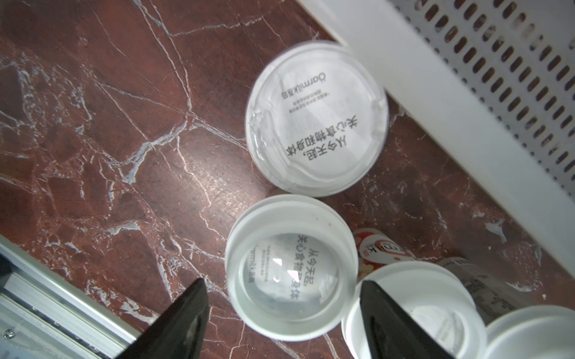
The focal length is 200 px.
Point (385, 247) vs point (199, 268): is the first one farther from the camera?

Nope.

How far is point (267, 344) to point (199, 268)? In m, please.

Around 0.104 m.

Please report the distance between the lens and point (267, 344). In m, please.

Around 0.207 m.

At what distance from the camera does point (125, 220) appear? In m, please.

Around 0.181 m.

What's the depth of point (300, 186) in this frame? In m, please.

Around 0.110 m.

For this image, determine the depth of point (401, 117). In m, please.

Around 0.155 m.

